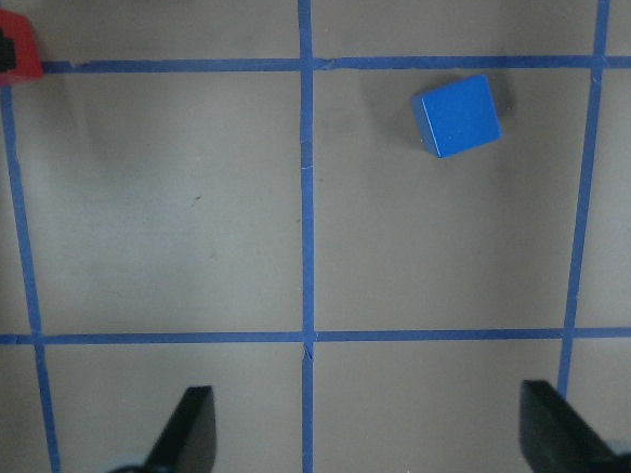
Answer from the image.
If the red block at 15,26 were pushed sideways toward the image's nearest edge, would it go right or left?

left

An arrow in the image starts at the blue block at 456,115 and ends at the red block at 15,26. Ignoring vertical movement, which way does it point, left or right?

left

